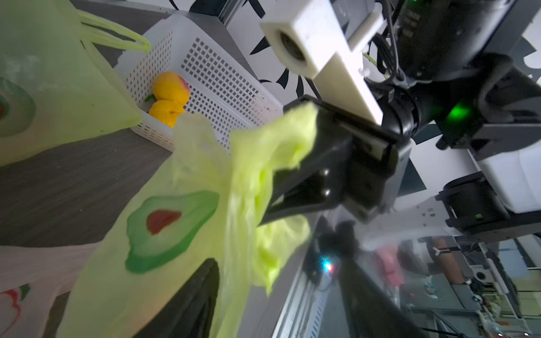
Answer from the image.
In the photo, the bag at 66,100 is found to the left of the gripper.
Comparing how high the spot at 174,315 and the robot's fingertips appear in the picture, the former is lower.
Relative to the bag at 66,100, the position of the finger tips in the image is lower.
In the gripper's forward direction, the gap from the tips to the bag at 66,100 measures 10 centimetres.
